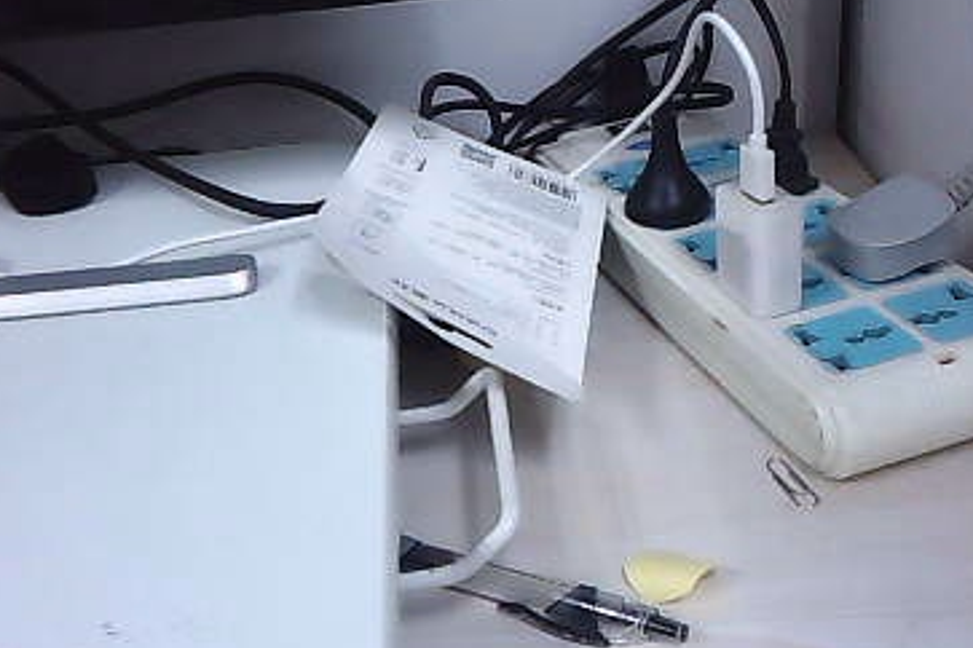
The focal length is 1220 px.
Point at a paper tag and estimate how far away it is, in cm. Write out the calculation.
Pixel: (470, 247)
Edge pixels: (337, 182), (594, 299)
Size in the image = sqrt((594 - 337)^2 + (299 - 182)^2) = 282 px
Actual size: about 10.5 cm
Depth = focal length * actual size / size in the image = 1220 * 10.5 / 282 = 45.4 cm
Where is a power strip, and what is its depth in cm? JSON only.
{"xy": [842, 309], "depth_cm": 43.0}
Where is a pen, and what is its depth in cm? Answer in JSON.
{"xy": [561, 609], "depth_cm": 35.8}
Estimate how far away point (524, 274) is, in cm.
44.5
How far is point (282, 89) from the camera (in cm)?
61.2
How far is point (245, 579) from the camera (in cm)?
29.4
